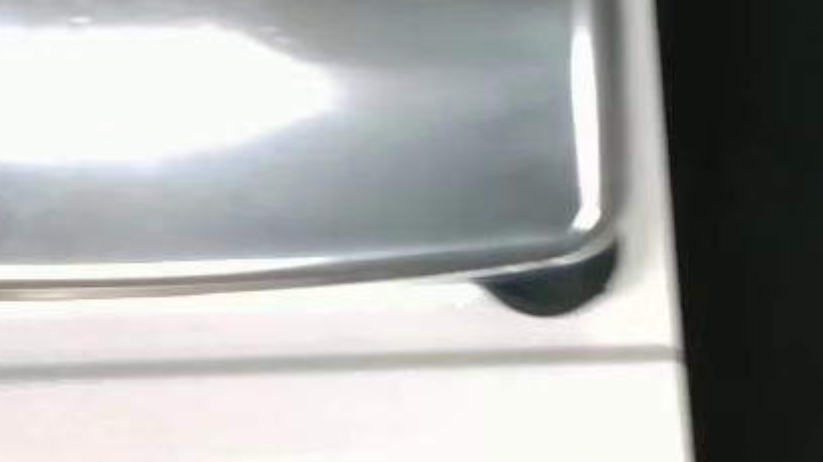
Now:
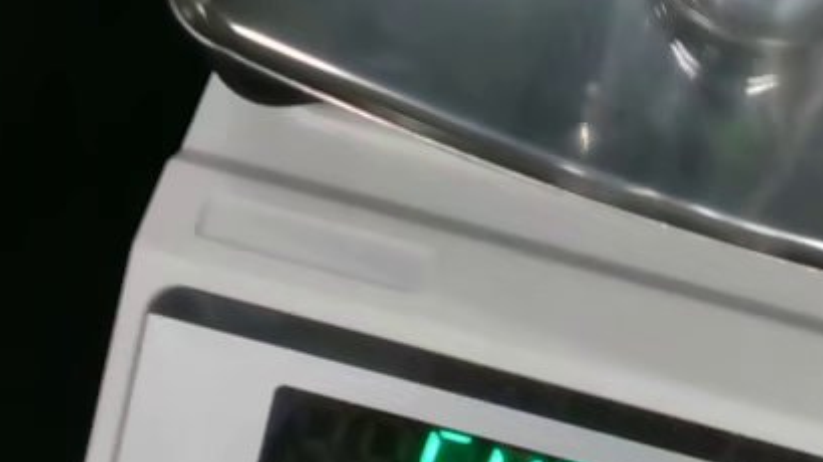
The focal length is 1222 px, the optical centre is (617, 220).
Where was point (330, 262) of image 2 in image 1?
out of view
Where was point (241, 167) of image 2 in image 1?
out of view
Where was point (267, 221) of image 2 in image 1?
out of view
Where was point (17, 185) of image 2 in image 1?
out of view
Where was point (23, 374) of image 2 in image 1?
out of view
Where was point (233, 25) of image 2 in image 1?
out of view
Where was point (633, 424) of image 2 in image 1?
out of view
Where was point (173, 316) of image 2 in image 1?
out of view
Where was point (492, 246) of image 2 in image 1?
out of view
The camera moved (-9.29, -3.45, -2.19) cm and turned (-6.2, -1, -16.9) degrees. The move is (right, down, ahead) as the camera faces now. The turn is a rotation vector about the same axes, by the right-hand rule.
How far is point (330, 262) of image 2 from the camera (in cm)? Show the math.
Same point in image 1: out of view, so can't triangulate
Estimated depth ~ 22.2 cm
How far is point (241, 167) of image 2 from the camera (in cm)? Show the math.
Same point in image 1: out of view, so can't triangulate
Estimated depth ~ 22.6 cm
